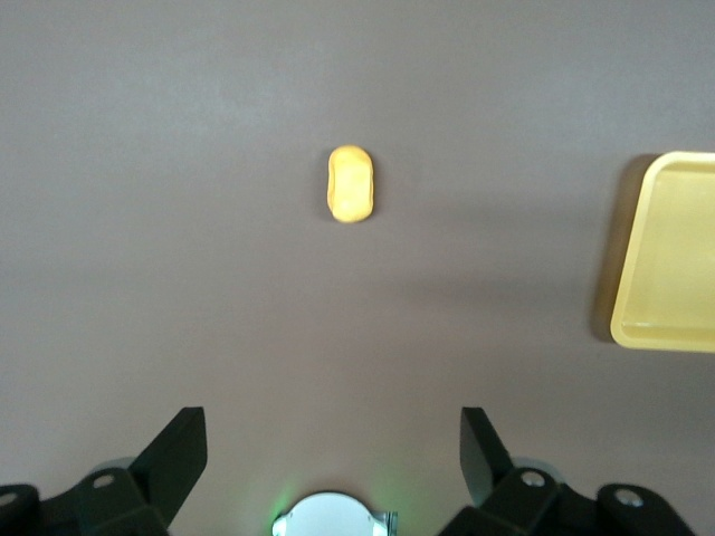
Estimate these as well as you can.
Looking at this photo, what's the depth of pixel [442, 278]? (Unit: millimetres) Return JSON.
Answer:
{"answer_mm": 591}
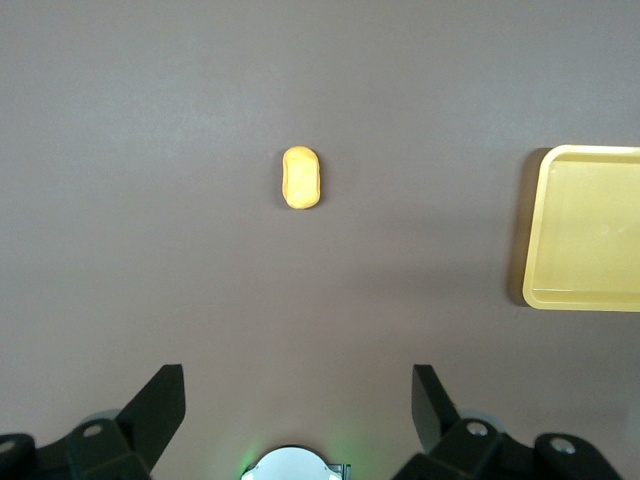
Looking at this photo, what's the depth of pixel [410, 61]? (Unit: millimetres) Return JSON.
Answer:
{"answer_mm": 578}
